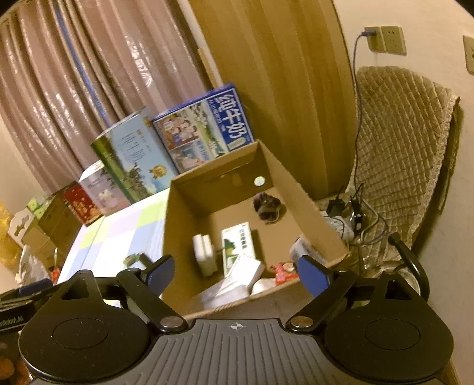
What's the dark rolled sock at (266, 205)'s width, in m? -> 0.055 metres.
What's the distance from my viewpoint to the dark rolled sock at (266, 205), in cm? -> 45.2 centimetres.
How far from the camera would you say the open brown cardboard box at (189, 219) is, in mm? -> 489 millimetres.
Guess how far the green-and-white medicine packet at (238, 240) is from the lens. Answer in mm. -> 411 millimetres.
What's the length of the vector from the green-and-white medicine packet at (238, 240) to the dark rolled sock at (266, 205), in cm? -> 9.6 centimetres.
